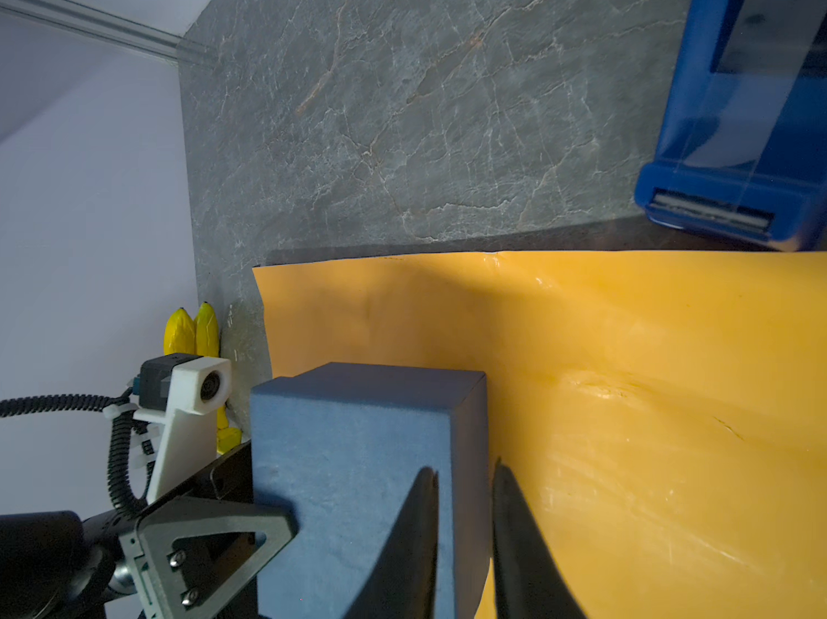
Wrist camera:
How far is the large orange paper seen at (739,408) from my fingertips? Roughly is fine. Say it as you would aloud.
One hundred forty-one millimetres.
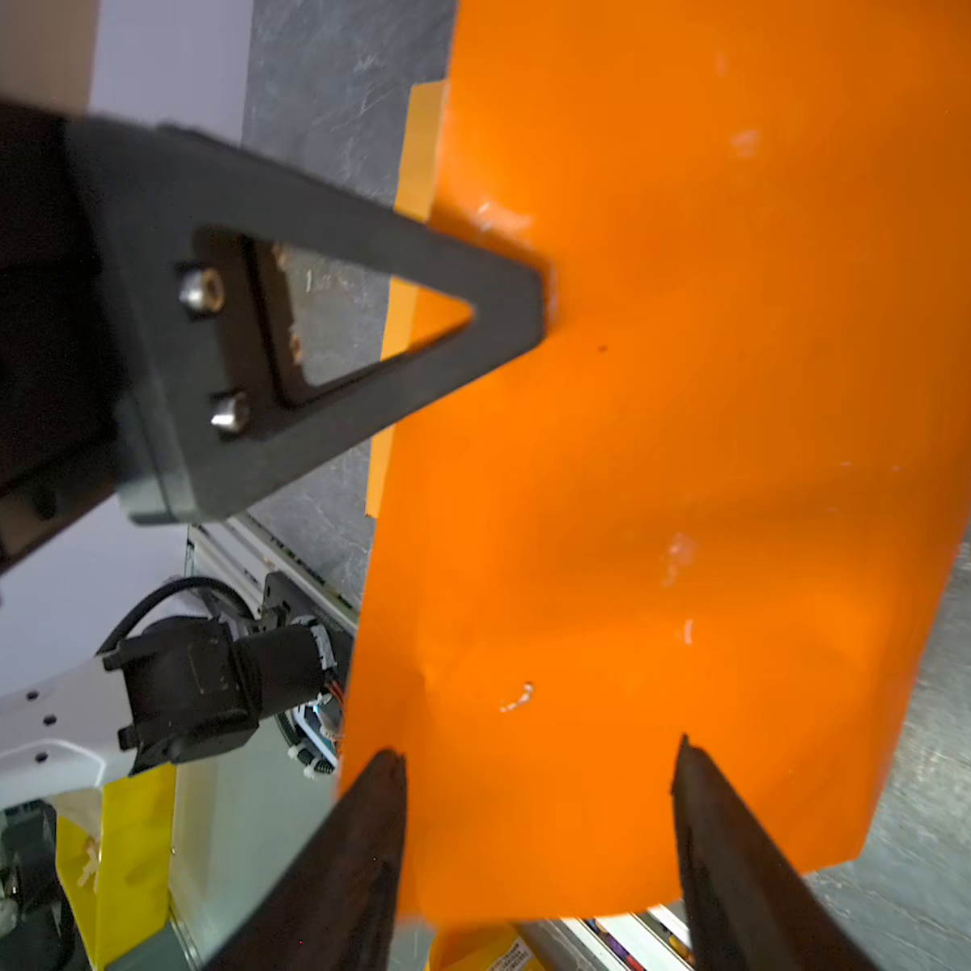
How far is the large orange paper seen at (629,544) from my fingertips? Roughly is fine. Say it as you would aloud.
Sixty-four millimetres.
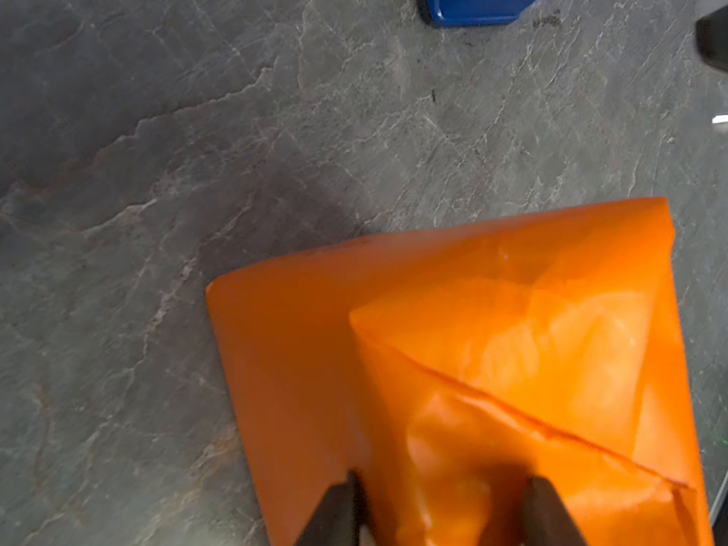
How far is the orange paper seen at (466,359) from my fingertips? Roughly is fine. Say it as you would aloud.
Thirty-three millimetres.
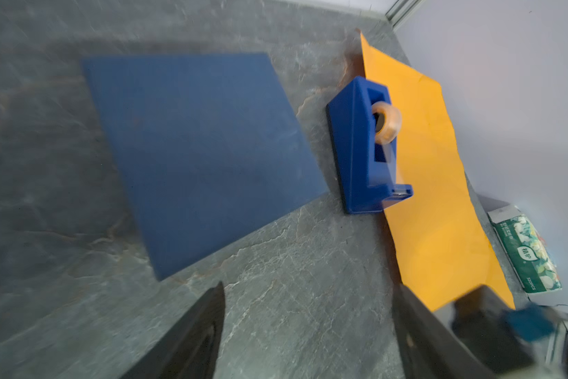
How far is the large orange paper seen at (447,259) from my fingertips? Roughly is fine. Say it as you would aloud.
Three hundred sixty-nine millimetres.
